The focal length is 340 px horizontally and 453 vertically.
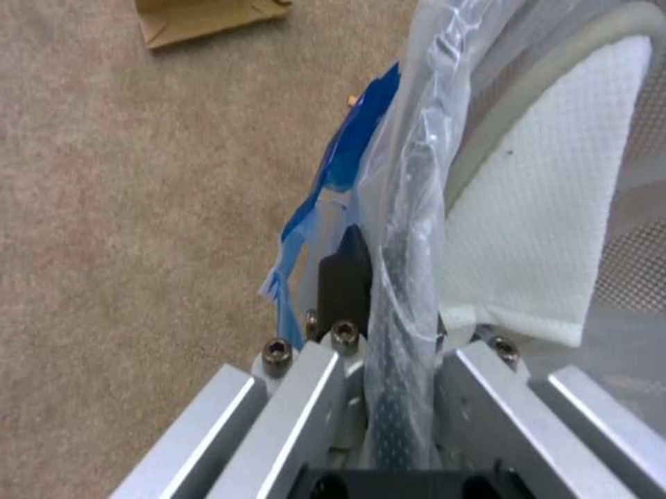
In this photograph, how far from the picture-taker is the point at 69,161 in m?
0.39

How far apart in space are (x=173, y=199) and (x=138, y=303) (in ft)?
0.33

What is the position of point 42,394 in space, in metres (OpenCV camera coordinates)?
(-0.281, 0.104, 0.326)

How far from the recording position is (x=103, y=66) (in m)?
0.43

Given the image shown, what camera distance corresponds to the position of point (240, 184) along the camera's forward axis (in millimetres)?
432

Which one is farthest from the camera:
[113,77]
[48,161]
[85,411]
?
[113,77]

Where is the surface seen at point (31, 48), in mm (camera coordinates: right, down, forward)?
(-374, -190, 419)

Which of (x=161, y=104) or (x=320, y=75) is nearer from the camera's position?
(x=161, y=104)

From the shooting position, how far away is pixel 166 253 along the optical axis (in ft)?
1.27

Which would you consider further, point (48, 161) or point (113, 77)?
point (113, 77)

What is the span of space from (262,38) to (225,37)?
53 mm

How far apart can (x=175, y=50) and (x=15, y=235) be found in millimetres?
254

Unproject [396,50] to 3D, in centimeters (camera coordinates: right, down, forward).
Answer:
(10.6, -24.5, 54.9)

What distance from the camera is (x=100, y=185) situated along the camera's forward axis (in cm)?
39.3

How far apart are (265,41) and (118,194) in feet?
0.85

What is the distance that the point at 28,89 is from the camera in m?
0.40

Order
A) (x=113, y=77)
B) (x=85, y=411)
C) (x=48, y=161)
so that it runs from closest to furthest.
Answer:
(x=85, y=411), (x=48, y=161), (x=113, y=77)

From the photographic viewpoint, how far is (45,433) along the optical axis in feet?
1.04

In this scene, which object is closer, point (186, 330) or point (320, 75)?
point (186, 330)

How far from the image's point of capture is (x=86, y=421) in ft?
1.08

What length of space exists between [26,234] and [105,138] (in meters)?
0.11

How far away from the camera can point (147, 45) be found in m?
0.45

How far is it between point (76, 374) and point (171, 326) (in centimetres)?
9.2
